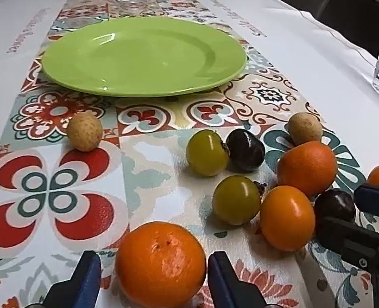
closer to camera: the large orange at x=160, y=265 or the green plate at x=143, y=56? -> The large orange.
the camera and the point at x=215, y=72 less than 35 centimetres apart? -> Yes.
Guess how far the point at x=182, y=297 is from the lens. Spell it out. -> Eleven centimetres.
